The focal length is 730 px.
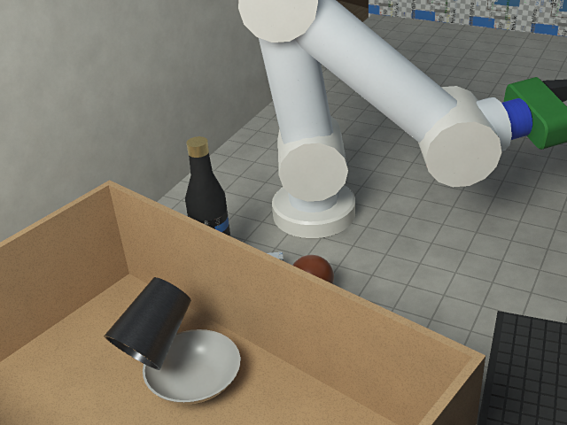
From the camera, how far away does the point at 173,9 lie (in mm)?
1590

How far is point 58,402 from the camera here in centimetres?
94.6

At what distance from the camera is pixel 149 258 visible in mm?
1089

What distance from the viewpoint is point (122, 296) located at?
1113 millimetres

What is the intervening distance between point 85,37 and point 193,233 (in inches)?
23.26

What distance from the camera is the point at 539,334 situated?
0.97 meters

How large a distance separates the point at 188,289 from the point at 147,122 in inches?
25.34

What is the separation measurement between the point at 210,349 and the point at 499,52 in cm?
116.3

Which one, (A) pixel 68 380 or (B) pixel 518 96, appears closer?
(A) pixel 68 380

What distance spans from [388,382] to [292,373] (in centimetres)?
15.5

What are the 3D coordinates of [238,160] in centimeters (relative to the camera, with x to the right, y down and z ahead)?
(-8.8, -10.2, 143.2)

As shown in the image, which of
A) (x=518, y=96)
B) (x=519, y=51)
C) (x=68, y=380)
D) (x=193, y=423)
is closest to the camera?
(x=193, y=423)

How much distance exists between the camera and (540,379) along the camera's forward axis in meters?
0.92

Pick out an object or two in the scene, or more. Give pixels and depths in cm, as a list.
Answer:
- bowl (195, 367): 97.6 cm
- cup (151, 323): 89.7 cm

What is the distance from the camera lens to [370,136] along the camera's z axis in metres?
1.48

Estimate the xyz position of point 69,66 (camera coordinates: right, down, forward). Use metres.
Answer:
(-0.397, -0.270, 1.353)

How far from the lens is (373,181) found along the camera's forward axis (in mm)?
1339

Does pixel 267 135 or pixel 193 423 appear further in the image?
pixel 267 135
